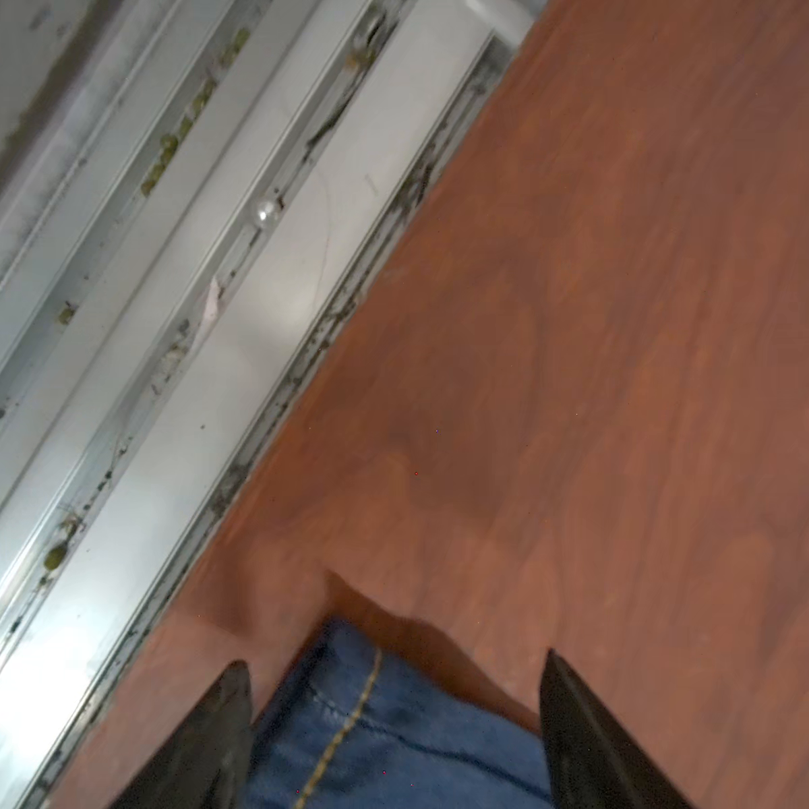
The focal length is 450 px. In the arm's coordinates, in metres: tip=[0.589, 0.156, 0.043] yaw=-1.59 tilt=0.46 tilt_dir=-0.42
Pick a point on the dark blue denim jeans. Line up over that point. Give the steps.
Dark blue denim jeans: pixel (394, 742)
Spot straight below the gripper: (378, 628)
Error right in the image: about 0.004 m
Error up in the image: about -0.027 m
Image right, in the arm's axes = (cos(yaw), sin(yaw)) = (cos(-1.59), sin(-1.59)) = (-0.019, -1.000)
Image up, in the arm's axes = (-sin(yaw), cos(yaw)) = (1.000, -0.019)
Move = error right * image right + error up * image up = 0.004 * (-0.019, -1.000) + (-0.027) * (1.000, -0.019) = (-0.027, -0.003) m
Goal = tip + move = (0.589, 0.156) + (-0.027, -0.003) = (0.562, 0.153) m
Length of the move = sqrt((-0.027)^2 + (-0.003)^2) = 0.027 m
Lined up to begin with (within 0.02 m)? 0.027 >= 0.02, so no
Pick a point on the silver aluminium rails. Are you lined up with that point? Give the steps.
Silver aluminium rails: pixel (154, 392)
Spot straight below the gripper: (378, 628)
Error right in the image: about -0.056 m
Error up in the image: about 0.056 m
Image right, in the arm's axes = (cos(yaw), sin(yaw)) = (cos(-1.59), sin(-1.59)) = (-0.019, -1.000)
Image up, in the arm's axes = (-sin(yaw), cos(yaw)) = (1.000, -0.019)
Move = error right * image right + error up * image up = -0.056 * (-0.019, -1.000) + 0.056 * (1.000, -0.019) = (0.057, 0.055) m
Goal = tip + move = (0.589, 0.156) + (0.057, 0.055) = (0.646, 0.211) m
Length of the move = sqrt(0.057^2 + 0.055^2) = 0.079 m
Lined up (within 0.02 m)? 0.079 >= 0.02, so no
